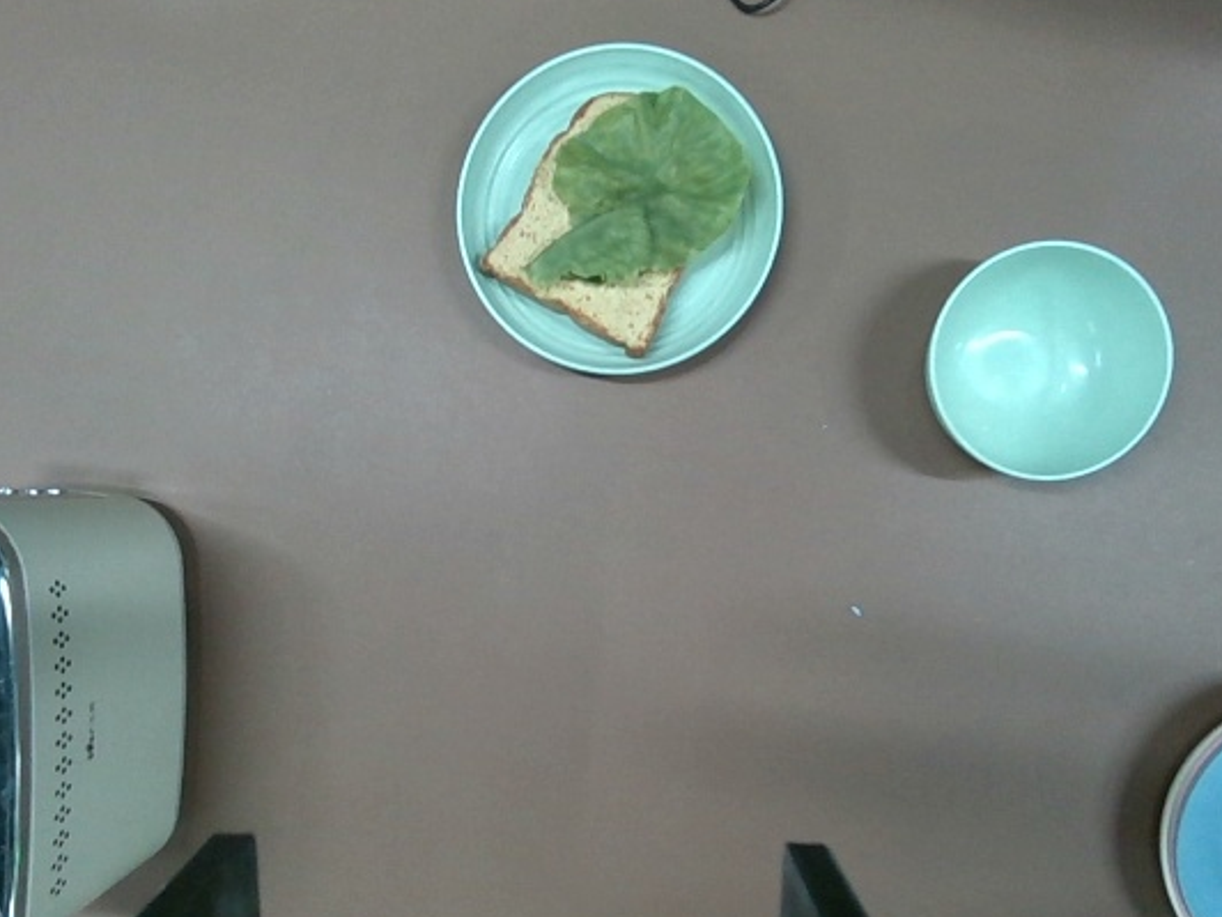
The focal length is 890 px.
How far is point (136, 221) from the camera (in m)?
0.587
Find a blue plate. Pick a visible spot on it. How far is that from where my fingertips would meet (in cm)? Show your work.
Where the fingertips would meet: pixel (521, 891), depth: about 16.4 cm
Blue plate: pixel (720, 286), depth: about 55.2 cm
Forward = object depth - fingertip depth = 55.2 - 16.4 = 38.8 cm
Right of the fingertips: about 9.9 cm
Down from the fingertips: about -22.9 cm
Straight-line distance = sqrt(forward^2 + right^2 + down^2) = sqrt(38.8^2 + 9.9^2 + (-22.9)^2) = 46.1 cm
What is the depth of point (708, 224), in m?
0.534
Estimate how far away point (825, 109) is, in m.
0.554
